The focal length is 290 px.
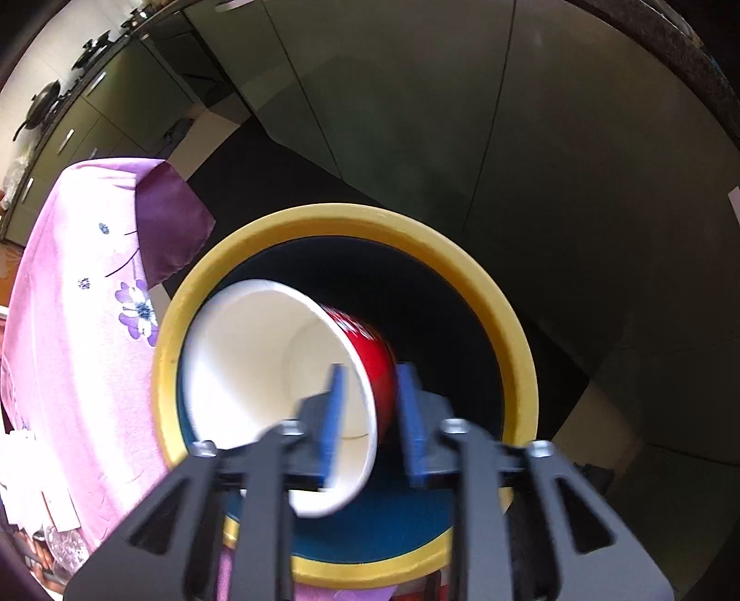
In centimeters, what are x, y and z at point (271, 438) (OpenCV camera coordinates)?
(-2.5, 3.5, 6.6)

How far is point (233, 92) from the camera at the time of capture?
670 mm

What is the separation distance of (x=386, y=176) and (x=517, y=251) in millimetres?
323

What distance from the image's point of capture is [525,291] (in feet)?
1.766

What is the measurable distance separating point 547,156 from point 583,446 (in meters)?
0.816

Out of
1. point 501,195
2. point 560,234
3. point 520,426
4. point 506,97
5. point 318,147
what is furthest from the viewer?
point 318,147

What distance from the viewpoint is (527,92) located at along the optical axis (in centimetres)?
17.8

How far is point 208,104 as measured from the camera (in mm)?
943

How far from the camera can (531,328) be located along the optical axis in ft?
2.153

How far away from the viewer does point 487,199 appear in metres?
0.392

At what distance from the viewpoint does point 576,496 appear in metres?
0.042

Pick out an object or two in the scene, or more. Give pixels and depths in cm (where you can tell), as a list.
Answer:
- bin [509, 324]: 12.1 cm
- red paper cup [287, 370]

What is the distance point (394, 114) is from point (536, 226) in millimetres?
270

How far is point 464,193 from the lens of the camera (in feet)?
1.404

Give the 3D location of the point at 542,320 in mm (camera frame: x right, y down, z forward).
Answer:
(414, 34, 577)

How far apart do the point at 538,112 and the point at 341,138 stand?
471 mm

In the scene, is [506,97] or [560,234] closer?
[506,97]

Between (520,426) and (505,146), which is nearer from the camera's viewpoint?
(520,426)
